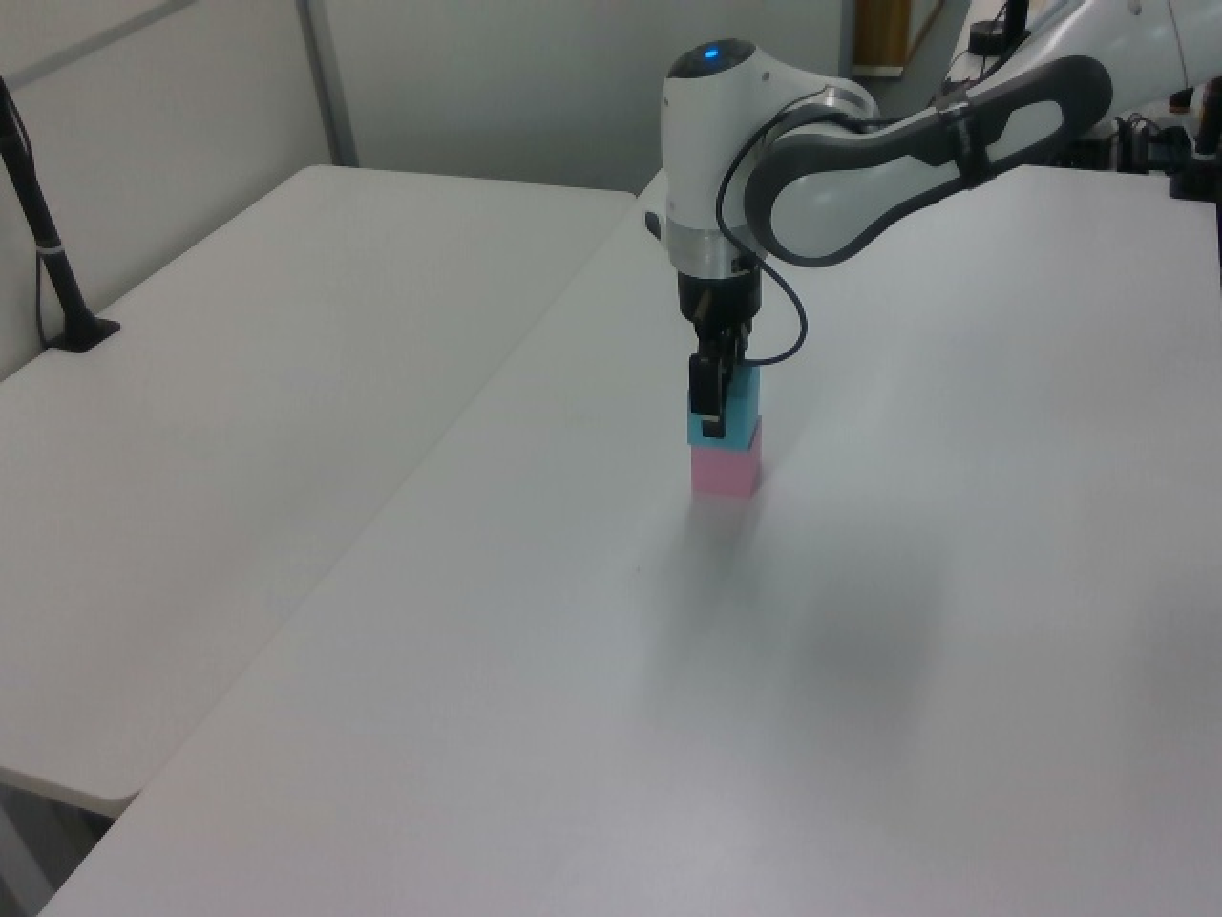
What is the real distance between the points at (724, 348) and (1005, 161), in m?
0.306
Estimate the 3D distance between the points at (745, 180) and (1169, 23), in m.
0.318
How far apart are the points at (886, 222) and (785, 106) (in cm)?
13.5
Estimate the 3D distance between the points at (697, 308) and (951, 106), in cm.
29.1
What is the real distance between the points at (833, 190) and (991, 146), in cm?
11.2
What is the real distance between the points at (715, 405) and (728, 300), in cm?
9.5
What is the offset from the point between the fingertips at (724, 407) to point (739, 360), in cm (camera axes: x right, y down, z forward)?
1.6, -4.7, 0.8
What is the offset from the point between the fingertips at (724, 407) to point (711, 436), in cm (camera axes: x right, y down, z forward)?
-1.7, 2.9, -4.1
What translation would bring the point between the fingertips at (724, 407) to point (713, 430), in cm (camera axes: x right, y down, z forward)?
-1.5, 2.3, -4.6
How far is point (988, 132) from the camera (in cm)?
80.8
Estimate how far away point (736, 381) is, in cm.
116.1
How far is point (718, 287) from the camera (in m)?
1.006
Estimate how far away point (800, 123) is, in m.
0.875
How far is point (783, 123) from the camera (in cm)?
89.5
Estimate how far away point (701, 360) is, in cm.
102.5
